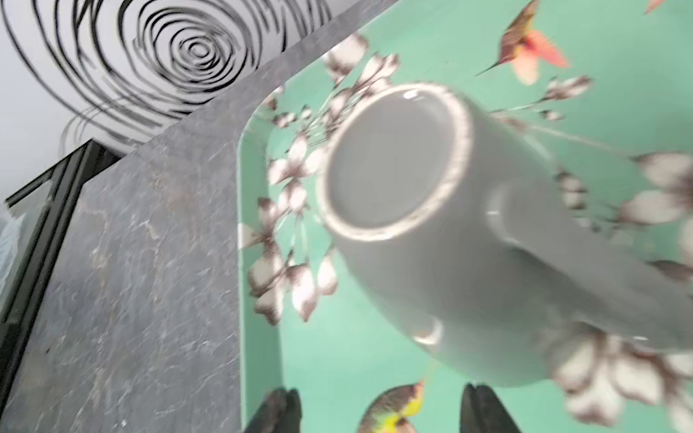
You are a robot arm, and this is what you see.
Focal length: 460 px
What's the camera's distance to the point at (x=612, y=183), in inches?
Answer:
7.6
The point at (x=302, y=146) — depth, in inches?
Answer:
13.0
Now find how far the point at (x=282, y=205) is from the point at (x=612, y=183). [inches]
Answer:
7.9
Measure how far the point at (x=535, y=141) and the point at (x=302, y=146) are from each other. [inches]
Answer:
6.6
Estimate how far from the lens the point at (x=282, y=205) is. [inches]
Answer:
12.4
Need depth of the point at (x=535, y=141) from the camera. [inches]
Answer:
8.8
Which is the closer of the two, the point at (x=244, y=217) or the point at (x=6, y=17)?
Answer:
point at (x=244, y=217)
